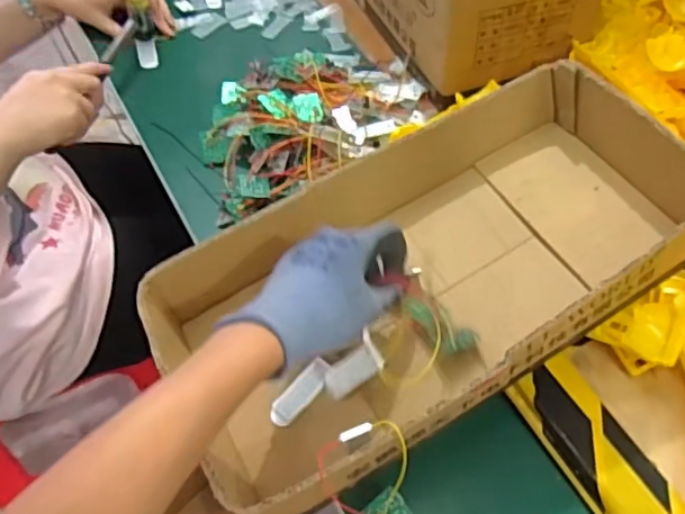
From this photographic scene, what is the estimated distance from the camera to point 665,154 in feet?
1.60

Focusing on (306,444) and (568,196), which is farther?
(568,196)

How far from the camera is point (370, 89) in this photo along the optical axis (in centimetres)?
71.0

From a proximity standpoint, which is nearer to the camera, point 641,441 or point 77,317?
point 641,441

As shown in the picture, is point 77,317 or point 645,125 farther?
point 77,317

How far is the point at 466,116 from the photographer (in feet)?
1.94

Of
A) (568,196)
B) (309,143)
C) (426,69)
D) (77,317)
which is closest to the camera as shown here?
(568,196)

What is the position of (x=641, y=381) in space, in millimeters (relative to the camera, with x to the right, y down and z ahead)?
(251, 103, 506)

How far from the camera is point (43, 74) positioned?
680 millimetres

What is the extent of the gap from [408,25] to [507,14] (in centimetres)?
12.8

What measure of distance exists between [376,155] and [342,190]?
0.04 m

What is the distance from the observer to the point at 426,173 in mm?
605

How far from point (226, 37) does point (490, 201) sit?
0.45m

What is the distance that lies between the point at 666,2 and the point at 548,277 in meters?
0.47

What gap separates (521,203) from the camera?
574 millimetres

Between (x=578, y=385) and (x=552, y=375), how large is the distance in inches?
0.89

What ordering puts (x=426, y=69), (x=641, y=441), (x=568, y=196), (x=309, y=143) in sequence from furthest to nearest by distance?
(x=426, y=69)
(x=309, y=143)
(x=568, y=196)
(x=641, y=441)

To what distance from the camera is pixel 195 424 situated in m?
0.37

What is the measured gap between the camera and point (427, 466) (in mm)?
494

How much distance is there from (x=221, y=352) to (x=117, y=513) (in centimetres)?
10.3

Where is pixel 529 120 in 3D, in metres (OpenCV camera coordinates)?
(0.187, -0.136, 0.614)

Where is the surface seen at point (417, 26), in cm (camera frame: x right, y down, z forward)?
(8.9, -26.1, 71.6)

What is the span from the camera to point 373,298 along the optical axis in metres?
0.47
